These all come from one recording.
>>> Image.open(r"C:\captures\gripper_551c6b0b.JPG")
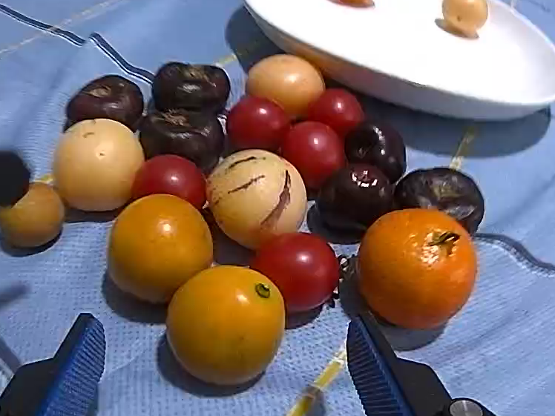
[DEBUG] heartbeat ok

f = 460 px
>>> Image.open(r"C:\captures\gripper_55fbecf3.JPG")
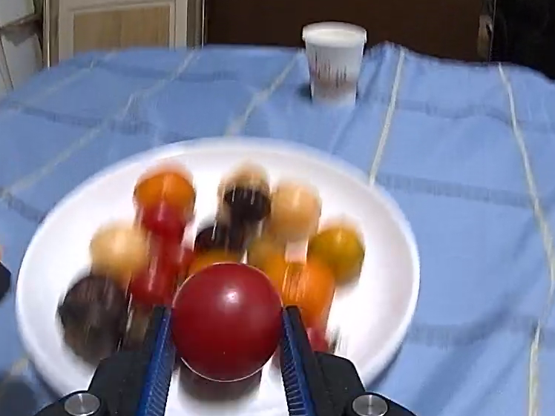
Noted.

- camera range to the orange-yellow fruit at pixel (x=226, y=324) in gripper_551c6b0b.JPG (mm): 126
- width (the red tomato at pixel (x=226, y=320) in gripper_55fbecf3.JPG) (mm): 29
